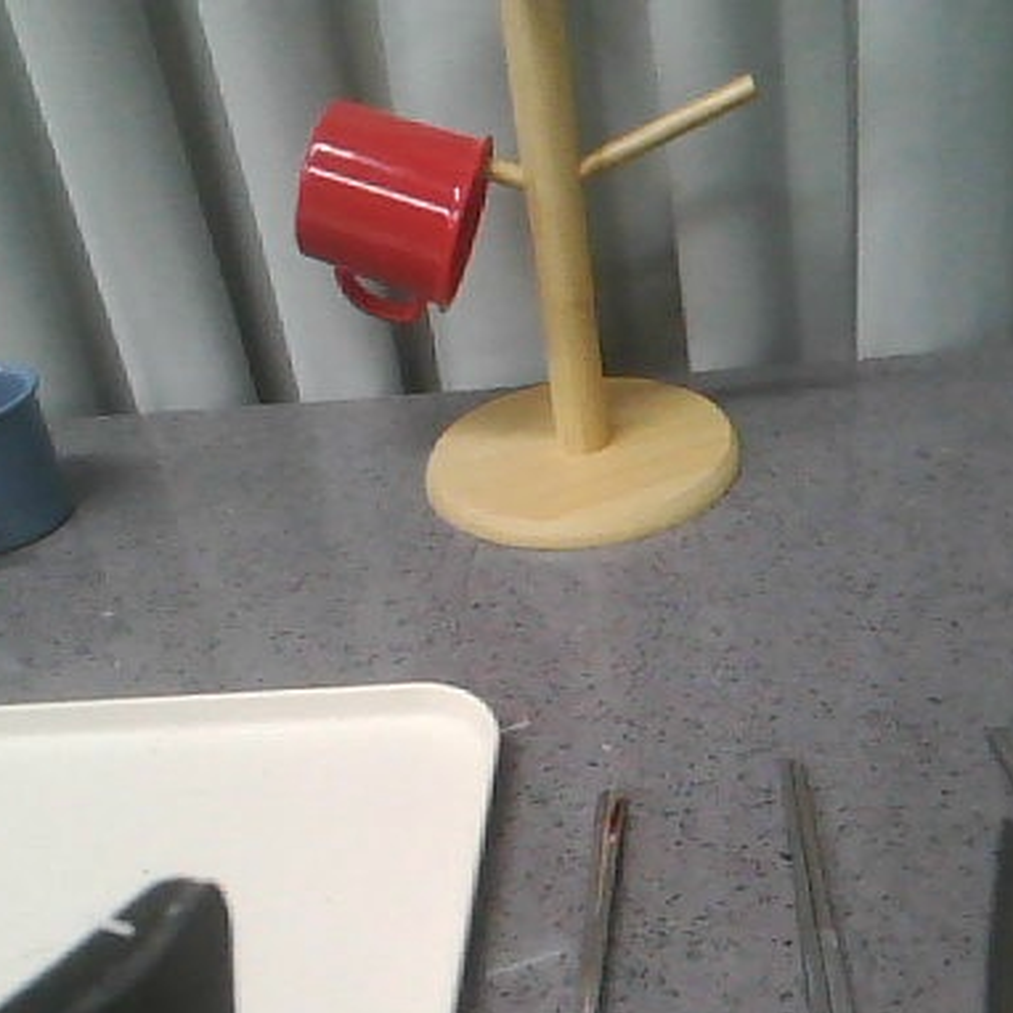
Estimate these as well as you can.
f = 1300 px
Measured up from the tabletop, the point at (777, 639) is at 0.000 metres.
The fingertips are 0.206 metres off the tabletop.
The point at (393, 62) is 0.162 metres above the tabletop.
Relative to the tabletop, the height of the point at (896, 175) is 0.091 metres.
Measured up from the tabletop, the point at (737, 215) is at 0.078 metres.
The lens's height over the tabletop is 0.299 metres.
